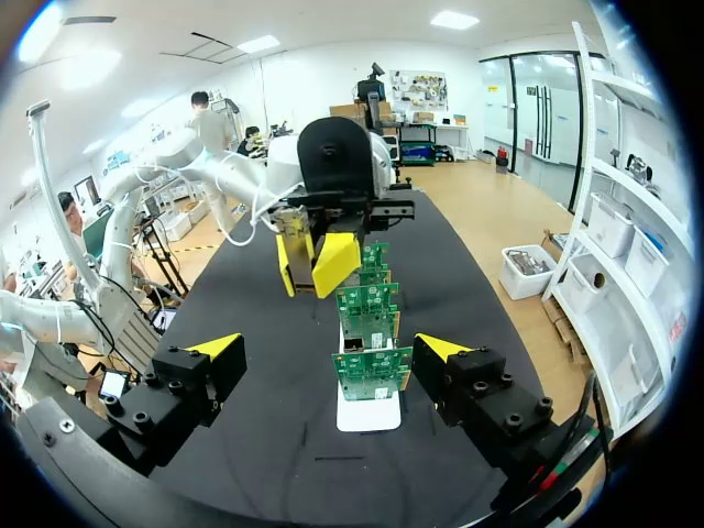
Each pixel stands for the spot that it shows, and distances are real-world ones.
distance from the point at (281, 80) to the point at (510, 339) is roughly 4.47m
Seen from the camera, of the point at (510, 339) and the point at (299, 116) the further one is the point at (299, 116).
The picture puts the point at (277, 89) at a depth of 3.20m.
Between the point at (281, 80) and the point at (182, 274), the object deeper in the scene is the point at (281, 80).
The estimated depth of the point at (471, 230) from the camera is 1.85m.
The estimated depth of the point at (180, 194) from the camera is 3.97m.
